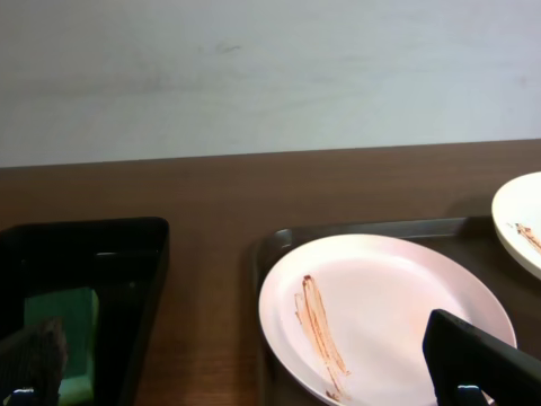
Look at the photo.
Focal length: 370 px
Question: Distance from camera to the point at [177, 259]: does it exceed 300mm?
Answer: Yes

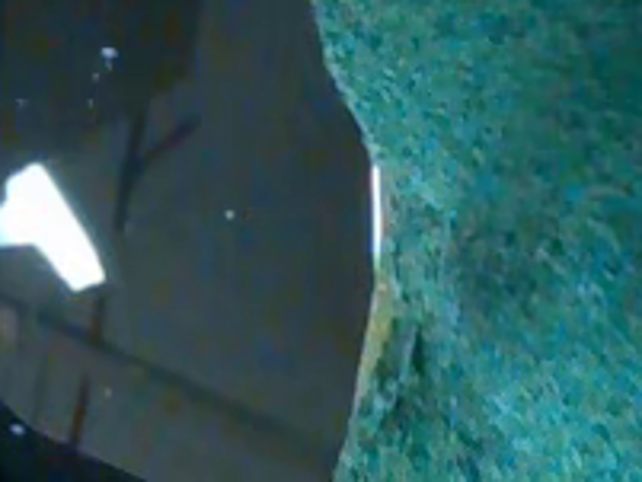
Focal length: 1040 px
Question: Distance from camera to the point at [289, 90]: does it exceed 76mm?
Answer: Yes

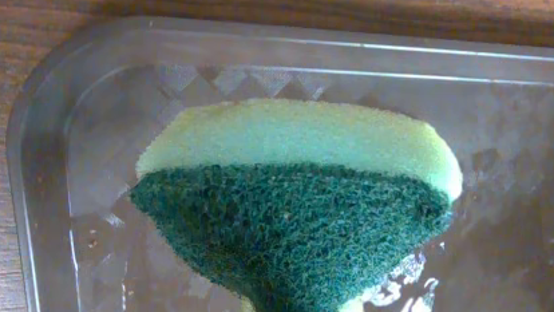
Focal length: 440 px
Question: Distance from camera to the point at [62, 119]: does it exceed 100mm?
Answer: Yes

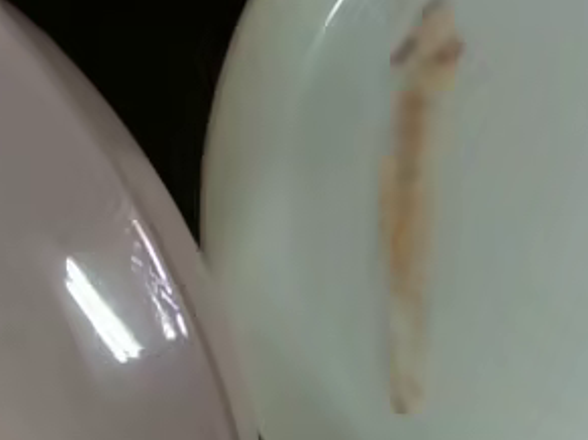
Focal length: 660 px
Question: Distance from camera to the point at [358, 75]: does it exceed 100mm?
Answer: Yes

